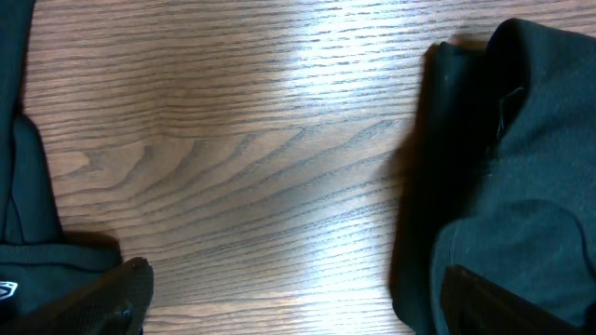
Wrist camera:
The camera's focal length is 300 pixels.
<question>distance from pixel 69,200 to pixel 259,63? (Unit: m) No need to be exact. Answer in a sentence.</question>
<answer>As the crow flies, pixel 69,200 to pixel 259,63 is 0.15 metres.</answer>
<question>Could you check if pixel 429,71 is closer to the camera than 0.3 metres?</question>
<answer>Yes.</answer>
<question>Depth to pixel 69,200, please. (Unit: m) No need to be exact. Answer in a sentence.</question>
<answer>The distance from the camera to pixel 69,200 is 0.19 metres.</answer>
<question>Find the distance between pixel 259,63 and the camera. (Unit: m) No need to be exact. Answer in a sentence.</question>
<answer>The z-distance from the camera to pixel 259,63 is 0.17 metres.</answer>
